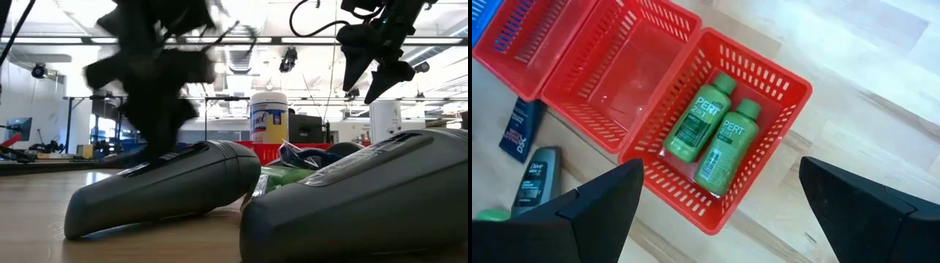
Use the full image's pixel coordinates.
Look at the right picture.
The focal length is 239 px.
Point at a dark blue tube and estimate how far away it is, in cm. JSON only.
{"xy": [519, 127], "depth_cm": 29.7}
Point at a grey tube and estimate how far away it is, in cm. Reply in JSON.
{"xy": [538, 179], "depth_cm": 26.7}
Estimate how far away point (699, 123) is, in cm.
24.0
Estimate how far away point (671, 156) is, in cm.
27.1
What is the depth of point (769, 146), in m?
0.202
